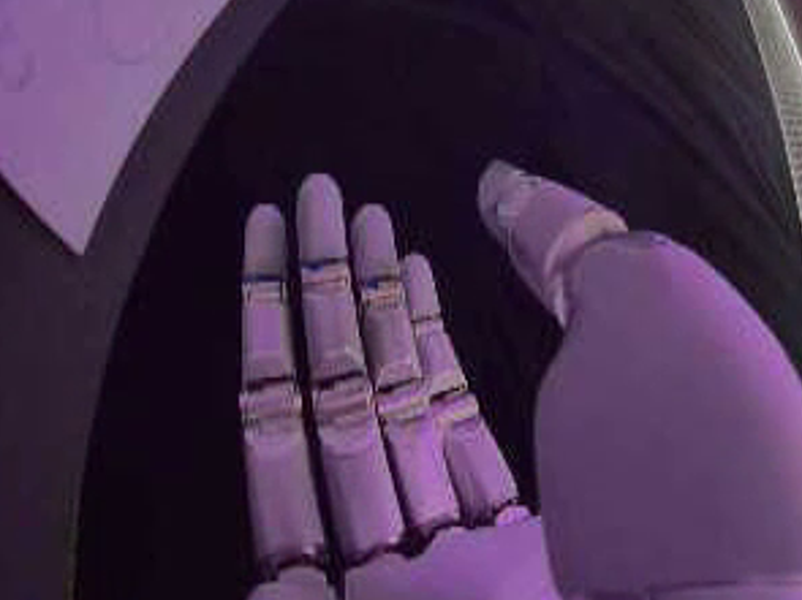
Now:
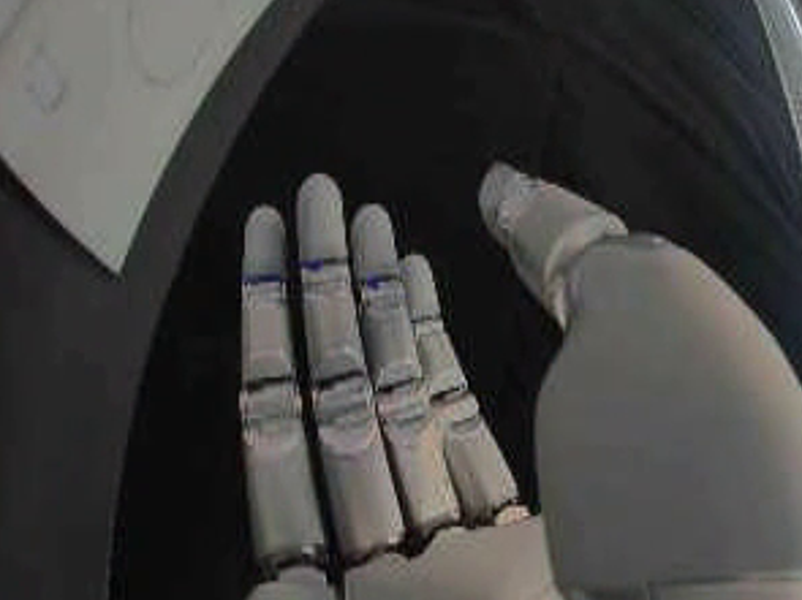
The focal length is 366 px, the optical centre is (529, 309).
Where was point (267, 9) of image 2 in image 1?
out of view
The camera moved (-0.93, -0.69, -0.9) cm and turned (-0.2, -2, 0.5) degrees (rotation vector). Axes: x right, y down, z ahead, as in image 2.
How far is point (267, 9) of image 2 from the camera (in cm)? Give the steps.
Match in image 1: out of view, so can't triangulate
Depth ≈ 16.7 cm
